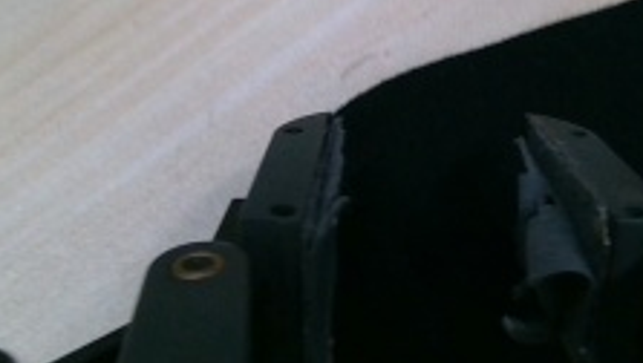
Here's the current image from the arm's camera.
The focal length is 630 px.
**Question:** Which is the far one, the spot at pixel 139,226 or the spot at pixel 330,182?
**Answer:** spot at pixel 139,226

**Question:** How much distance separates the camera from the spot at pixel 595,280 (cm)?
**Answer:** 7.3

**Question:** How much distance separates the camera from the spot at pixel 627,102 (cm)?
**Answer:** 11.5

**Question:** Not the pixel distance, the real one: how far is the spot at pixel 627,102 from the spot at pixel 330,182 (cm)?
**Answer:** 6.5

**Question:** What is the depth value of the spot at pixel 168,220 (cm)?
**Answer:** 12.4

